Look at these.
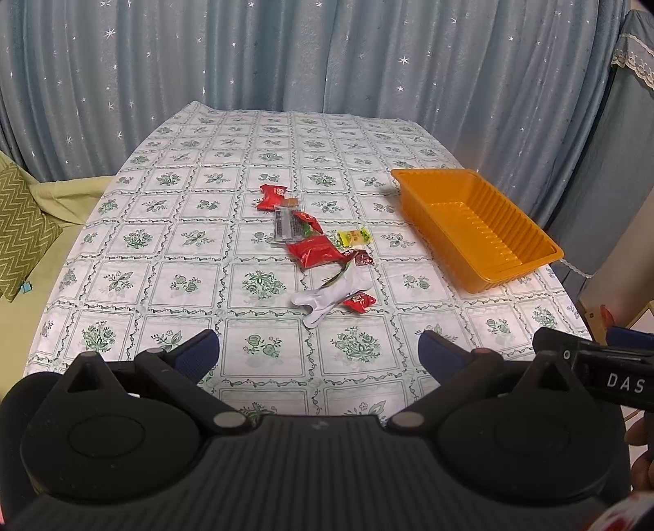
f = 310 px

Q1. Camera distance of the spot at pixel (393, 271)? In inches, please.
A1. ~16.4 inches.

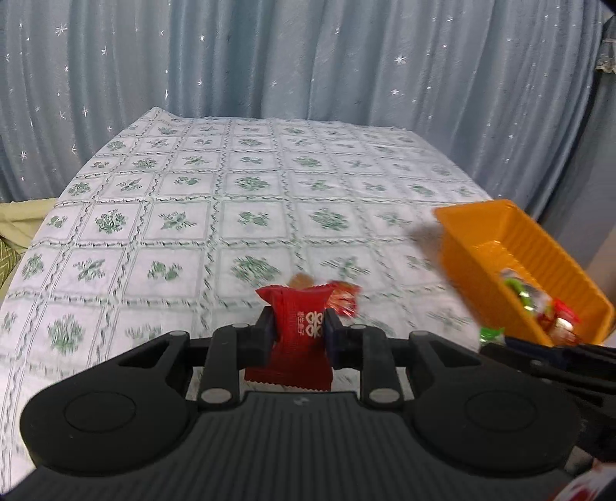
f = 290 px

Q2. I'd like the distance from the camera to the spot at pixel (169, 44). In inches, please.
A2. ~21.8 inches.

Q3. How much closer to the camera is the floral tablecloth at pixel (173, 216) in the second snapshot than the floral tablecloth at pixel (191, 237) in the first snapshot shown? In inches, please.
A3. 2.7 inches.

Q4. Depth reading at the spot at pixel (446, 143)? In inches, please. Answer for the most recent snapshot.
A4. ~36.6 inches.

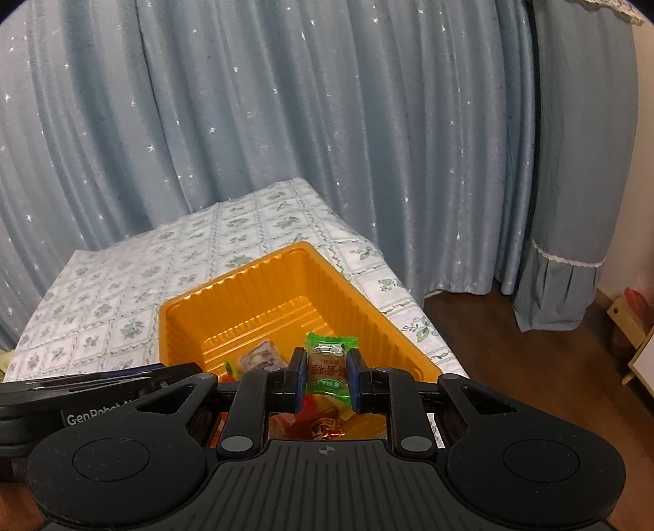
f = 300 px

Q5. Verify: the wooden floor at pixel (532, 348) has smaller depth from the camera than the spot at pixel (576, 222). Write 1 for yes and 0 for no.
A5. 0

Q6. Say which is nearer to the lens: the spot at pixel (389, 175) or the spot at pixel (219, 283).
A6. The spot at pixel (219, 283).

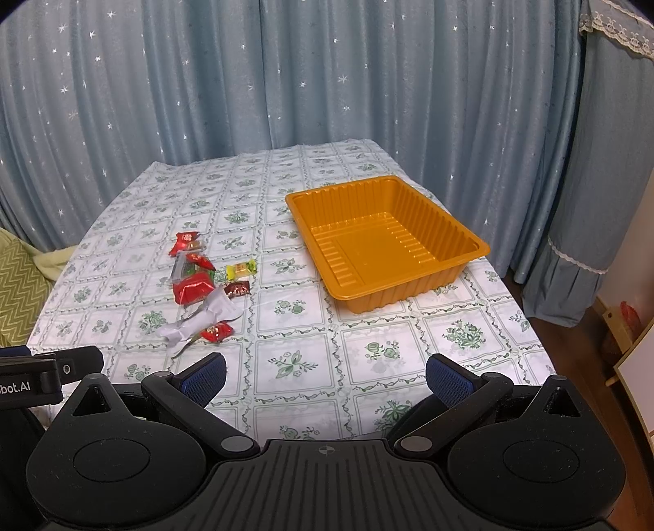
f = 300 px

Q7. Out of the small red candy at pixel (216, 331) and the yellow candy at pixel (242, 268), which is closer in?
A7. The small red candy.

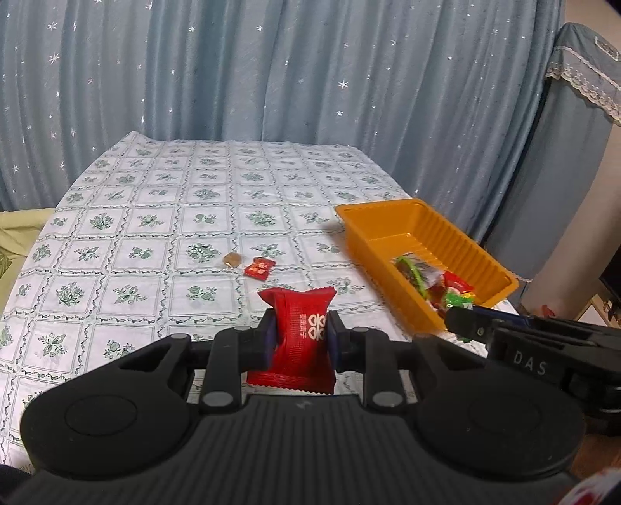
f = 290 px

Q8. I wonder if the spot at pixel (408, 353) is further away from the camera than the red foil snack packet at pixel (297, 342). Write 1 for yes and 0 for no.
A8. 0

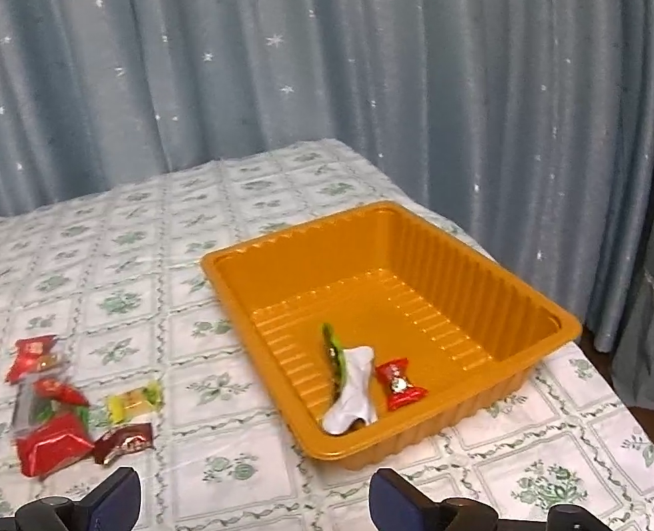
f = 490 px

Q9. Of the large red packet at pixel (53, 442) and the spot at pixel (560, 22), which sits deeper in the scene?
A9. The spot at pixel (560, 22).

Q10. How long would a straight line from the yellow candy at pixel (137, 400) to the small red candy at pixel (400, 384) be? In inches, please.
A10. ~8.4 inches.

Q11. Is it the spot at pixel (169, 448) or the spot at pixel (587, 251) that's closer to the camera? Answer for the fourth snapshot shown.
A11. The spot at pixel (169, 448).

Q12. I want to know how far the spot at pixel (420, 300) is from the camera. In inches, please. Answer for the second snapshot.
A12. ~11.7 inches.

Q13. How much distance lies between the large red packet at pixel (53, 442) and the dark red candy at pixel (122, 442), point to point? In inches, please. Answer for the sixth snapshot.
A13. ~2.2 inches.

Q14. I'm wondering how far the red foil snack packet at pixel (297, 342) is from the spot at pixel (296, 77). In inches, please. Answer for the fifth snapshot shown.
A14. ~36.5 inches.

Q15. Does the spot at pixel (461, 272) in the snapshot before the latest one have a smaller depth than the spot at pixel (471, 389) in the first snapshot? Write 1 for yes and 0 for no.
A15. 0

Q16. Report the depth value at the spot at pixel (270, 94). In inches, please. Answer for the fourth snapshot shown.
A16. ~32.9 inches.

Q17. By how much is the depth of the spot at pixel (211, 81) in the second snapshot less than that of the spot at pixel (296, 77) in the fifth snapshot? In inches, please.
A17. 6.5 inches.

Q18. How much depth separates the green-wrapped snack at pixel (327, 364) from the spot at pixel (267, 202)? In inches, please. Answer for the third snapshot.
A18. ~22.9 inches.

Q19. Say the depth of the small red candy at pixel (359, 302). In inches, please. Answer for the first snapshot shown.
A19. ~13.7 inches.

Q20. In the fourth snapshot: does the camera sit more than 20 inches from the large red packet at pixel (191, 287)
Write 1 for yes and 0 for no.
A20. 0

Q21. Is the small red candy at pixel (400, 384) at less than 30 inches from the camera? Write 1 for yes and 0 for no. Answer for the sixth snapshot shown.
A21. 1

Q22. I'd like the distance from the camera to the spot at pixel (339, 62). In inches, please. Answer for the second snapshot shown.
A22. ~27.2 inches.

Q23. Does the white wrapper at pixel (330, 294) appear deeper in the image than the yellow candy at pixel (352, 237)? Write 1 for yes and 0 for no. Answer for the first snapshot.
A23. 0

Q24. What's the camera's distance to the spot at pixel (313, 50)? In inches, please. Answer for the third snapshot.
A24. ~27.5 inches.

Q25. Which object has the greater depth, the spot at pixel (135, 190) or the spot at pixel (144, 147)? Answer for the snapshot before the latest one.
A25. The spot at pixel (144, 147).

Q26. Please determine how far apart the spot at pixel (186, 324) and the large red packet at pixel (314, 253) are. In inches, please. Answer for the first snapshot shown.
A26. ~7.2 inches.

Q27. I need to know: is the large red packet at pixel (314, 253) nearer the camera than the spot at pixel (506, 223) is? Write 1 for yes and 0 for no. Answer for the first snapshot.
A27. 1

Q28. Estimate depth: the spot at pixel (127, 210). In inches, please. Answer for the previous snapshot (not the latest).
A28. ~18.6 inches.

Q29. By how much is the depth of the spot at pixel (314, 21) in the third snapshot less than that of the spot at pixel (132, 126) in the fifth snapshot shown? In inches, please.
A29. 4.8 inches.

